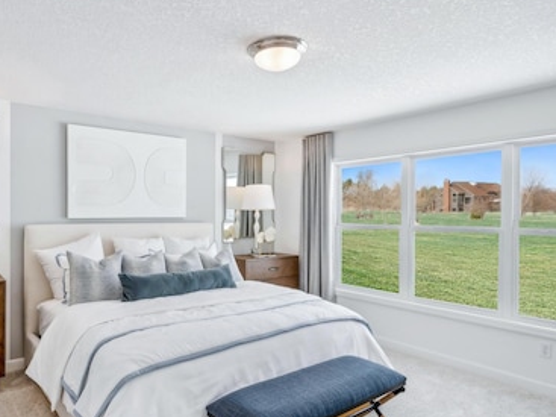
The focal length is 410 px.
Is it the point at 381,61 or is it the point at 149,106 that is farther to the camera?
the point at 149,106

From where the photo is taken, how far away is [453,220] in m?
4.60

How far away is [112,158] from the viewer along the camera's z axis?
3899 millimetres

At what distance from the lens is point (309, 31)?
7.64ft

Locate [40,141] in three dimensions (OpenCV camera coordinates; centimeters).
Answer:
(-219, -61, 348)

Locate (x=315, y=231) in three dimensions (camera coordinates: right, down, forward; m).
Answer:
(0.40, 0.28, 5.01)

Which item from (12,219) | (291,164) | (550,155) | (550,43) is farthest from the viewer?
(291,164)

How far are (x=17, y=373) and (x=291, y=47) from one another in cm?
337

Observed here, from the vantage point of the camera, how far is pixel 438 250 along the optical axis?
5550 mm

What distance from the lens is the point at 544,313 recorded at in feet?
14.4

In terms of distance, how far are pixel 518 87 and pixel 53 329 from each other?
3.87 m

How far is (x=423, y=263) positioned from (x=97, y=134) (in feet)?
13.6

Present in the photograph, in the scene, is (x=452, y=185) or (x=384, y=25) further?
(x=452, y=185)

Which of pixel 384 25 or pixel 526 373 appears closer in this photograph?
pixel 384 25

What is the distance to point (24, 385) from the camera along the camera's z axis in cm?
293

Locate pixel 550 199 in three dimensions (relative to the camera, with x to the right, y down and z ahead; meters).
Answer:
(2.31, -0.06, 4.02)

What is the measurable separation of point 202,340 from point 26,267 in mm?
2086

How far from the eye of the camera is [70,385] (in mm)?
2123

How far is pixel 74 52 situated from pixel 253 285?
2336mm

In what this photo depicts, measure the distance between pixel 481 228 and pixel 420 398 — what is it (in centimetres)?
167

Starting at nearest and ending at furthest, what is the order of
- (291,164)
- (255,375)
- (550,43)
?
(255,375) < (550,43) < (291,164)

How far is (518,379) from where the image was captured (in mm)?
3650

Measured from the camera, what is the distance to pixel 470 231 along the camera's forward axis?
411 centimetres
